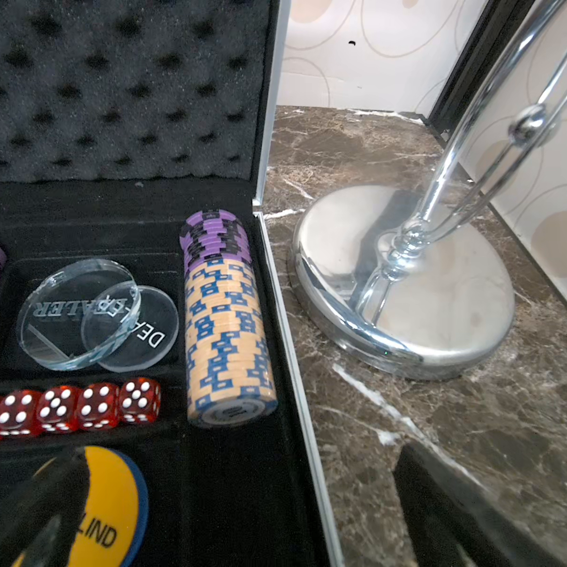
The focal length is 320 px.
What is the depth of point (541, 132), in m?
0.106
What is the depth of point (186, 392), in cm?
14.8
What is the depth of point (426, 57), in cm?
38.0
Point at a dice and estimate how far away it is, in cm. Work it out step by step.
Pixel: (141, 392)
Edge pixels: (119, 400), (160, 400)
Size in the image = 160 - 119 = 41 px
Physical size: about 1.9 cm
Depth = focal length * physical size / size in the image = 320 * 1.9 / 41 = 14.8 cm
